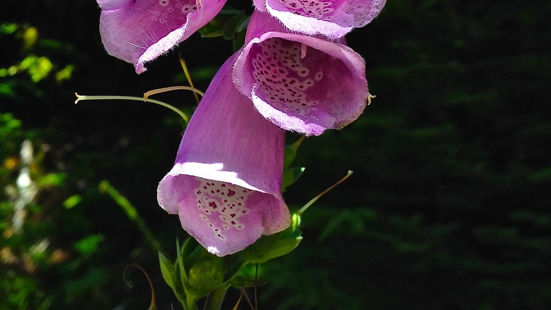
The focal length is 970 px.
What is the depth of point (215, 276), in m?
0.231
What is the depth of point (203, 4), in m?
0.223
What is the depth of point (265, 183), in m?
0.217
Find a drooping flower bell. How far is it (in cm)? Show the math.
Pixel: (227, 172)
Endpoints: (227, 254), (232, 55)
Apparent size = √((232 − 227)² + (254 − 55)²) = 199 px
True size ≈ 4.6 cm
Depth = focal length × true size / apparent size = 970 × 4.6 / 199 = 22.4 cm
